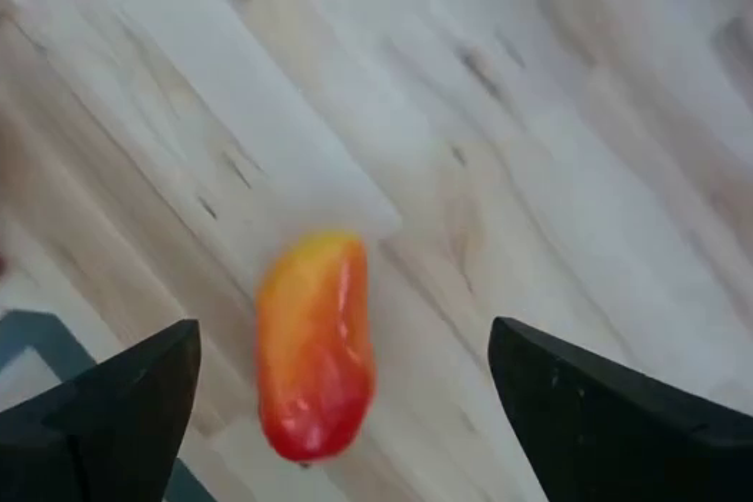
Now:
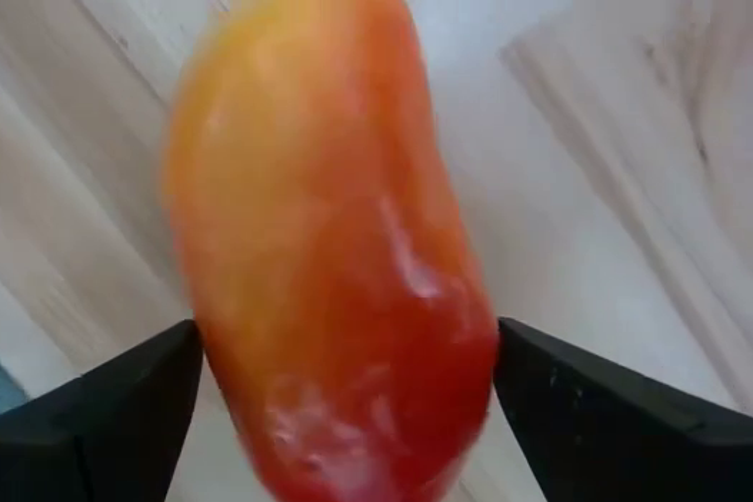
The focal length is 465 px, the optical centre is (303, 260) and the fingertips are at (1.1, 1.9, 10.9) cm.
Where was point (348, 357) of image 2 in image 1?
[318, 380]
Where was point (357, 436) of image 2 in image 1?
[317, 421]
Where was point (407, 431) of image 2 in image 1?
[336, 421]
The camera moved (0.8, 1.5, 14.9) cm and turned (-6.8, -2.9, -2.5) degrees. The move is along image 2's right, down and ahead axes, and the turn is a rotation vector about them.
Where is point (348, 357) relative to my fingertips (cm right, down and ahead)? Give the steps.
Match in image 1: (318, 380)
Lens distortion: small
Corrected for the turn = (318, 380) rotated by (6.8, 2.9, 2.5) degrees = (337, 324)
Parallax in y = 324 − 357 = -33 px
Pixels from centre = 324 − 260 = 64 px
Depth = (focal length × move down − pixels from centre × move ahead) ÷ parallax = (465 × 1.5 − 64 × 14.9) ÷ (-33) = (697.5 − 953.6) ÷ (-33) = -256.1 ÷ (-33) = 7.8 cm
Right of the camera = (x − centre x) × depth ÷ focal length = (348 − 303) × 7.8 ÷ 465 = 0.8 cm
Down from the camera = (y − centre y) × depth ÷ focal length = (357 − 260) × 7.8 ÷ 465 = 1.6 cm
Offset = (right, down, depth) − fingertips = (0.8, 1.6, 7.8) − (1.1, 1.9, 10.9) = (-0.3, -0.3, -3.1) cm
Would the fingertips close on that exact spot? maybe
